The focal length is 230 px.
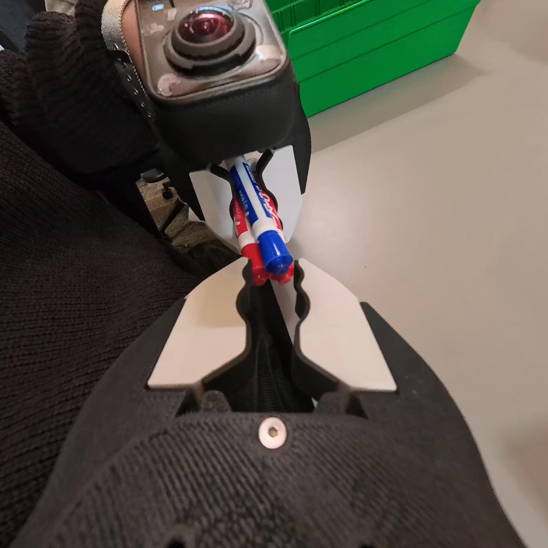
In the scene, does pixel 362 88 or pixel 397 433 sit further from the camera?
pixel 362 88

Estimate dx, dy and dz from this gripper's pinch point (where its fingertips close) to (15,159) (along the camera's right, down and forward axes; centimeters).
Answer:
(-20.1, -8.2, 3.4)

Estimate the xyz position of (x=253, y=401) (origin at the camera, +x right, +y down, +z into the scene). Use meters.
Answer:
(-0.018, 0.112, 0.201)

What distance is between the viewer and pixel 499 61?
1.052ft

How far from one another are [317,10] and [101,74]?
0.425 metres

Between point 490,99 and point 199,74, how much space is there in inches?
15.77

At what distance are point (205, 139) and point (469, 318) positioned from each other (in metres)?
0.211

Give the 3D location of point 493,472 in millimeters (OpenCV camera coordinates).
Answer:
(126, 114, 132)

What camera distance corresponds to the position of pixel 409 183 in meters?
0.248

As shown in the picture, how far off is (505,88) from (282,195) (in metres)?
0.350

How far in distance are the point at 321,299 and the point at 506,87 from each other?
0.417 metres

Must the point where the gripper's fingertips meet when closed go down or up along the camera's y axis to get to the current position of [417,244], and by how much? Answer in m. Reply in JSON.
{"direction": "up", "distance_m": 0.020}

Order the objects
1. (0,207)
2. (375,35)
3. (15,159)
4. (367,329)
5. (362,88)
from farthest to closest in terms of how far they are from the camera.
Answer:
(362,88)
(375,35)
(15,159)
(0,207)
(367,329)

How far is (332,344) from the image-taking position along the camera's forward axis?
77mm

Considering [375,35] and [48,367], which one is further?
[375,35]

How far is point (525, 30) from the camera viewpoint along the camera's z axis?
343mm

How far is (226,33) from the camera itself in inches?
2.52

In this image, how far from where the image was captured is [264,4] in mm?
73

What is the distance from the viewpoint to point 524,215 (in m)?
0.204

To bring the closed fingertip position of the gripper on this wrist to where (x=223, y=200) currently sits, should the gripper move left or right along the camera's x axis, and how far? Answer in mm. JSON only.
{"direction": "left", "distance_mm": 39}

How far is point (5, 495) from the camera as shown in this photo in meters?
0.100

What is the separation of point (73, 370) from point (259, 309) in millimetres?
136

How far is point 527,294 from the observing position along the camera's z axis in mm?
173

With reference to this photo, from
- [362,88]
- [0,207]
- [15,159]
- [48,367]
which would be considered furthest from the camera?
[362,88]

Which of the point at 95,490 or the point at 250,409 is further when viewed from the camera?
the point at 250,409

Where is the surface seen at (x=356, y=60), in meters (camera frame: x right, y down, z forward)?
(0.109, -0.283, 0.305)

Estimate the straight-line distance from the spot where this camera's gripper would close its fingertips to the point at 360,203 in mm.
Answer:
156
